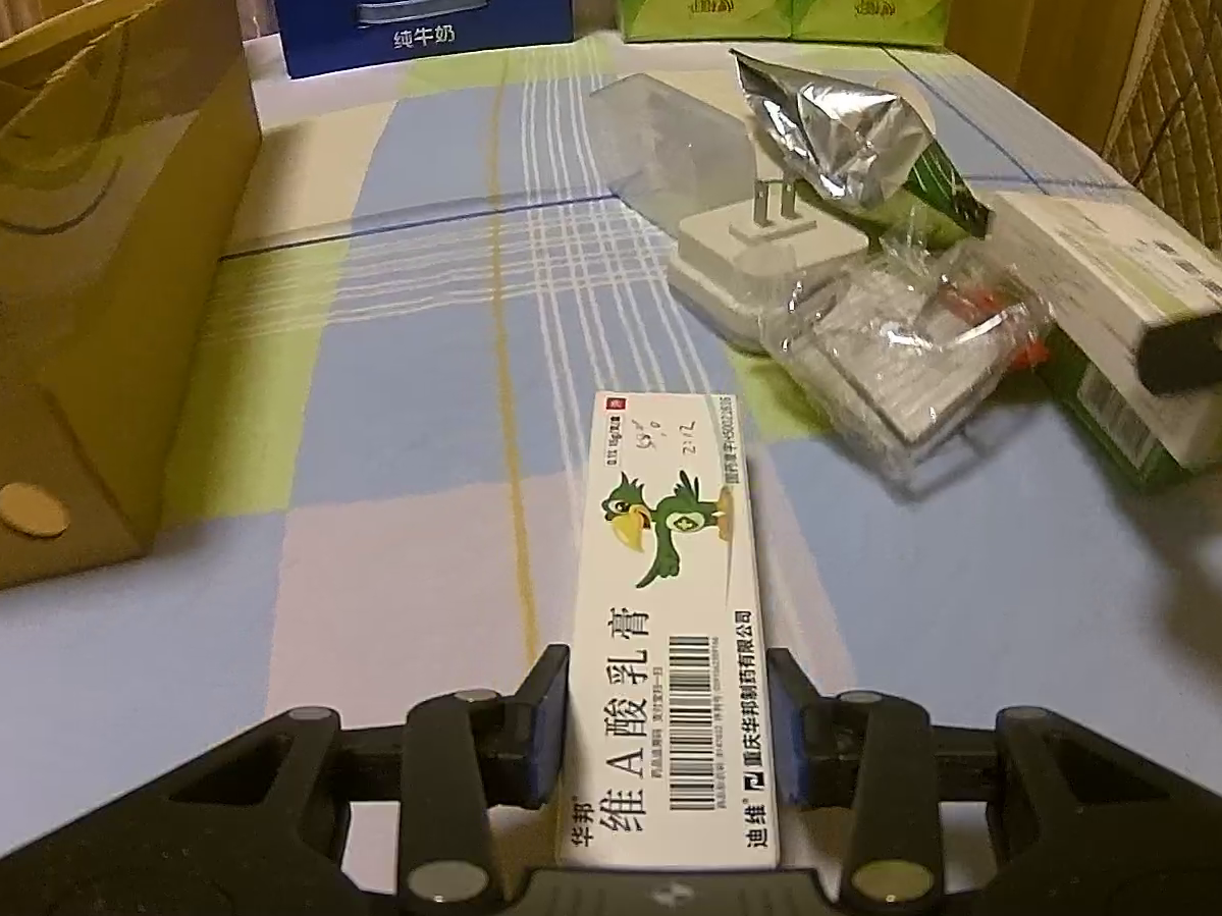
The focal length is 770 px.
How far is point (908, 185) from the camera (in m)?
0.277
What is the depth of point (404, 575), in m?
0.195
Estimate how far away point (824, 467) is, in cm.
22.8
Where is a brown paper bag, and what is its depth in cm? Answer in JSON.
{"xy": [35, 318], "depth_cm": 13.7}
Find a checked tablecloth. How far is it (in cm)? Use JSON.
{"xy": [393, 481], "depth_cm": 21.8}
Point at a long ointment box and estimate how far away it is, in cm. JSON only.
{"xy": [672, 625], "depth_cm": 15.9}
